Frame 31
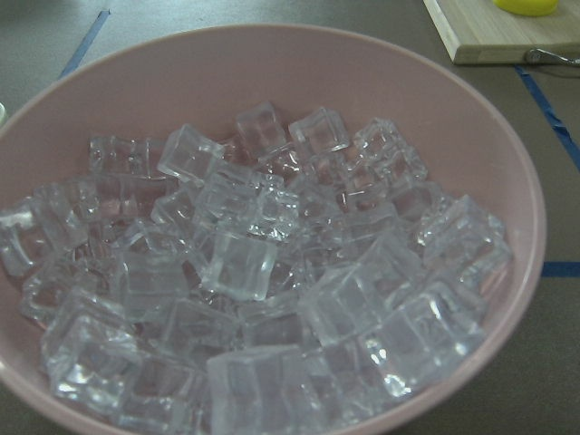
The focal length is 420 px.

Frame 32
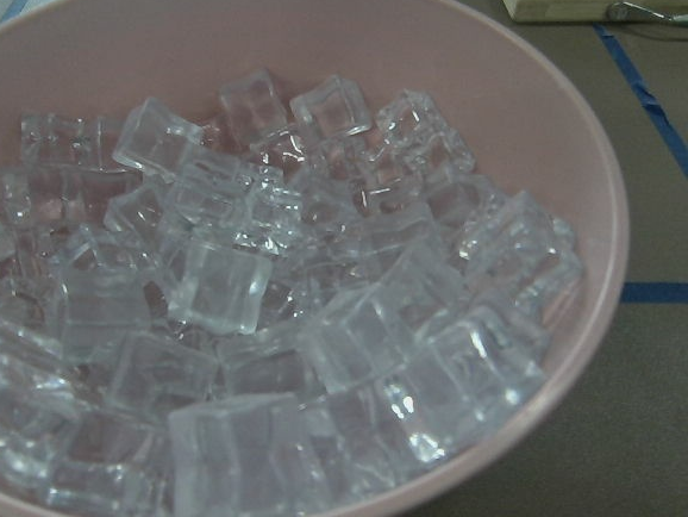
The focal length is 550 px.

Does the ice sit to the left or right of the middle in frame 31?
left
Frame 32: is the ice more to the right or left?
left
